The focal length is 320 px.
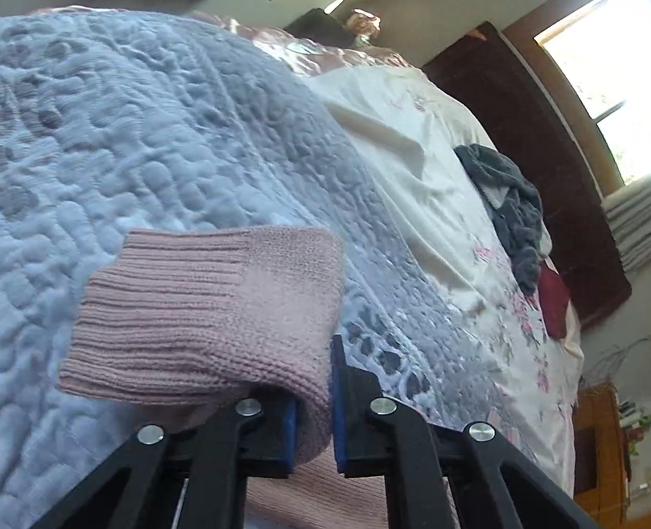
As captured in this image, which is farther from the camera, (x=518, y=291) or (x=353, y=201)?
(x=518, y=291)

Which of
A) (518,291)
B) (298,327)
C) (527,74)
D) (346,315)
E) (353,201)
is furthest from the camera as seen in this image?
(527,74)

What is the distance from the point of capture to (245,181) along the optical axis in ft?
0.788

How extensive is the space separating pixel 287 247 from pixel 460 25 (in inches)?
70.59

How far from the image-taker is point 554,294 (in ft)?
3.717

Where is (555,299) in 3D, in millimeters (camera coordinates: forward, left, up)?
(1122, -997, -152)

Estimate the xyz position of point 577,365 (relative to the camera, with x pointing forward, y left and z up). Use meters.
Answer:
(1.149, -1.240, -0.495)

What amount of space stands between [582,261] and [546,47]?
3.969ft

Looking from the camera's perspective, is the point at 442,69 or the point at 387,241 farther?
the point at 442,69

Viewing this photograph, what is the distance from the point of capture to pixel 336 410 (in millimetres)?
79

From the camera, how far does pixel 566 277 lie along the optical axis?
1446mm

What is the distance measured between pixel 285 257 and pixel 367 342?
0.569 ft

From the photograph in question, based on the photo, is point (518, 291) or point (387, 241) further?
point (518, 291)

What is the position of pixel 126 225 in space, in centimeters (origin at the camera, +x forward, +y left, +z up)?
(15.9, 11.5, 2.2)

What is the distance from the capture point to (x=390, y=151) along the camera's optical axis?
54.9 cm

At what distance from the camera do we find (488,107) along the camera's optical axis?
1.320 metres

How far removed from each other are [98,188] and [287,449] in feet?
0.569

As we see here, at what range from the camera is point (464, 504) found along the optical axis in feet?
0.172

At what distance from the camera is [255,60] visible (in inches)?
11.22

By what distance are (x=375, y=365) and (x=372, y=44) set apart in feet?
5.731

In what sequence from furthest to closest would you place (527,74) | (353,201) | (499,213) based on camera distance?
(527,74) → (499,213) → (353,201)

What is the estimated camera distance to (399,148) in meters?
0.559

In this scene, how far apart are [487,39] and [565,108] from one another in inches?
21.33
